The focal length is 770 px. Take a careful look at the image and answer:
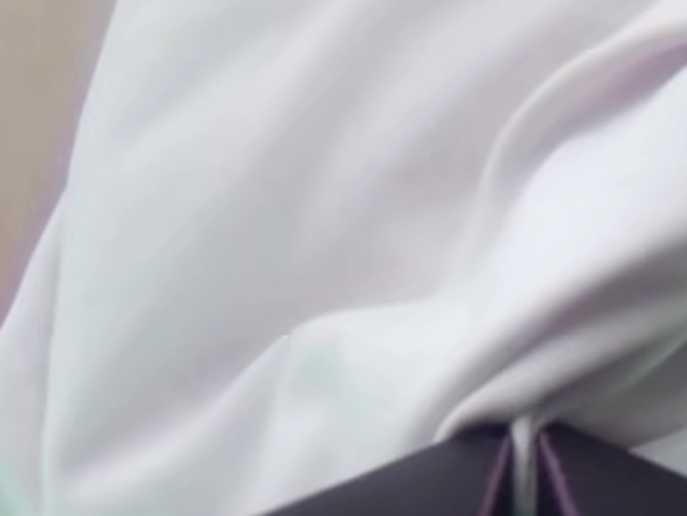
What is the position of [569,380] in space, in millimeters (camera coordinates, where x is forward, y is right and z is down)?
(111, 33, 19)

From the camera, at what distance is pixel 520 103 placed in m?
0.192

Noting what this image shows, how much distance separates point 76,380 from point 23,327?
2.4 cm

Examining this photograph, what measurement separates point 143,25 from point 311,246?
83mm

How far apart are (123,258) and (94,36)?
0.075 m

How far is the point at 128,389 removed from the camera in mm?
184

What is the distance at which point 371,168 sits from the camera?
0.194 m

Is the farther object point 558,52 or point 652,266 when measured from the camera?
point 558,52

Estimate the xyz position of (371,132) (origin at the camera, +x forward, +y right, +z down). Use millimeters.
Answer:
(196, 7, -32)

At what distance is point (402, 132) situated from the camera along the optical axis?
0.195 m

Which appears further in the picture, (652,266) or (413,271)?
(413,271)

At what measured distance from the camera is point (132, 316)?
0.186 meters

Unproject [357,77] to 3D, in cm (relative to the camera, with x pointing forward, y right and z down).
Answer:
(20.0, 0.3, -4.7)

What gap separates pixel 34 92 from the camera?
0.709ft

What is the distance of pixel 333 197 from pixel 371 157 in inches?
0.56

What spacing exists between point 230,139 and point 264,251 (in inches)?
1.18

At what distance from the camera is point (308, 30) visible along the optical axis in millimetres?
203

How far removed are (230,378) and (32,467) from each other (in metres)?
0.059

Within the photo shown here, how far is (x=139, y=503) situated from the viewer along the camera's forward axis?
0.181 m

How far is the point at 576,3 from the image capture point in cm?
19.8

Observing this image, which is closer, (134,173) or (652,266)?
(652,266)
